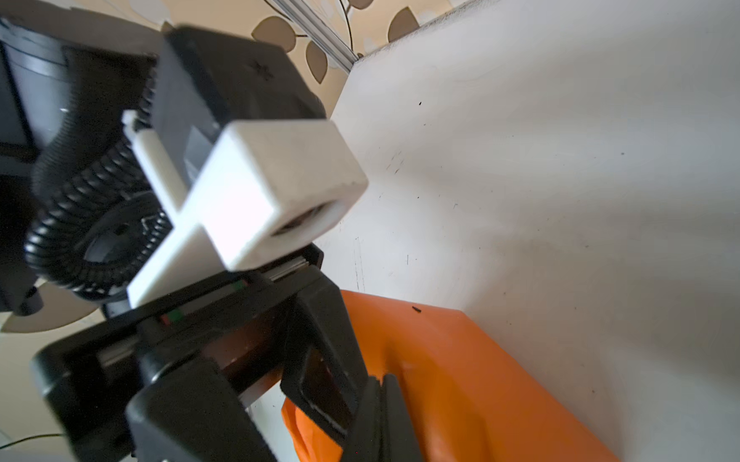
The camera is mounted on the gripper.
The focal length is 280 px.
Q1. Estimate, in the real 3D scene, the distance from the point at (601, 161) to the point at (570, 147).
A1. 0.029 meters

Q2. Checking: how far is the point at (327, 461) from the point at (553, 255)?
A2. 0.205 meters

Q3. Which is the more distant of the point at (50, 410) and the point at (570, 147)?
A3. the point at (570, 147)

Q4. depth from camera for the point at (601, 161)
A4. 0.217 meters

Q5. In terms of distance from the camera, does the point at (553, 255) exceed the point at (175, 290)? (Y/N)
A5. Y

Q6. So how far away from us is the point at (507, 245) in this picture?
A6. 0.250 meters

